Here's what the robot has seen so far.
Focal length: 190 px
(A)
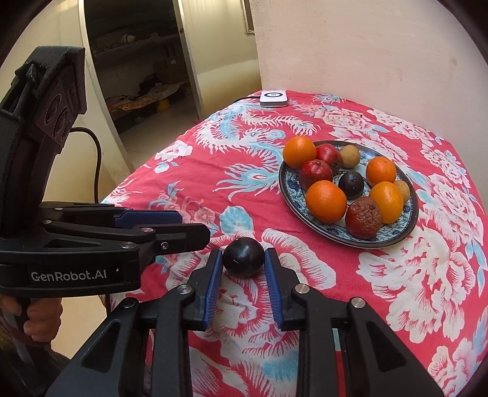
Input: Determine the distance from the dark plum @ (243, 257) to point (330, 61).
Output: approx. 46.8 cm
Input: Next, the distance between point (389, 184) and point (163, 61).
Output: approx. 350.1 cm
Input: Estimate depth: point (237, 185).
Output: approx. 19.6 cm
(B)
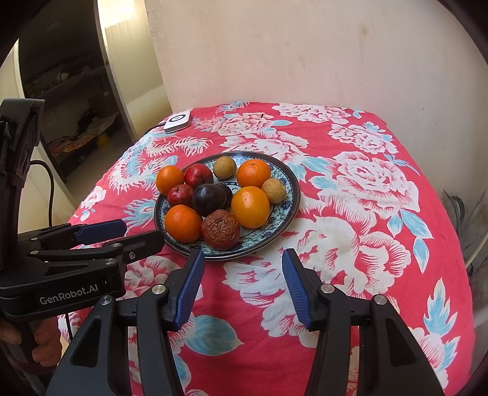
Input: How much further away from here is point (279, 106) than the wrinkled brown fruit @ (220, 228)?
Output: approx. 25.9 cm
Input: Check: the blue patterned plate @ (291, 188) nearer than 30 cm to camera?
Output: yes
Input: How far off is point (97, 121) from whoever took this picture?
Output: approx. 209.4 cm
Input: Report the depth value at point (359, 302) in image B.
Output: approx. 6.9 cm
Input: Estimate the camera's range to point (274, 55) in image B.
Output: approx. 32.2 cm
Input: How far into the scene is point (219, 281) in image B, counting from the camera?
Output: approx. 13.6 cm
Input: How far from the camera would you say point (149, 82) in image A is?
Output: approx. 248.1 cm
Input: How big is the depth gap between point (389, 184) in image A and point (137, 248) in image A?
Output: approx. 6.0 cm
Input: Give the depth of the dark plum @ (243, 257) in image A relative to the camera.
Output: approx. 11.4 cm
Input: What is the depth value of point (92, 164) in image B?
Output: approx. 175.6 cm
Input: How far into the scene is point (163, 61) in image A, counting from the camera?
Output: approx. 221.9 cm
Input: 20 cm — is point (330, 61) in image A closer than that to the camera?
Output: no
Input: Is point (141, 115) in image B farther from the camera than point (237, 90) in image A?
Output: no
